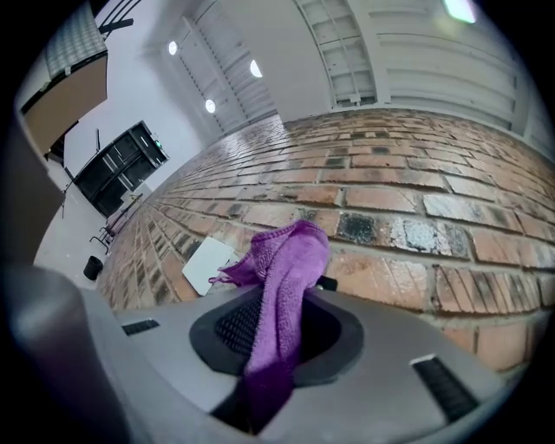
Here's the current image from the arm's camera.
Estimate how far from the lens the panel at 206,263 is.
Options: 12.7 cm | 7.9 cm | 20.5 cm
20.5 cm
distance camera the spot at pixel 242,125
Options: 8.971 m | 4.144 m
4.144 m
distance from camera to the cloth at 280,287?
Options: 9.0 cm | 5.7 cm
9.0 cm
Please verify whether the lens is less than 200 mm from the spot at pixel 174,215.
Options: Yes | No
No
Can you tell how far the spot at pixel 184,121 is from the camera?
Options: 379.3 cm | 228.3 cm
379.3 cm
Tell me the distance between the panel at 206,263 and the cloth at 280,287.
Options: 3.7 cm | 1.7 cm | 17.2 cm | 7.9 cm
17.2 cm
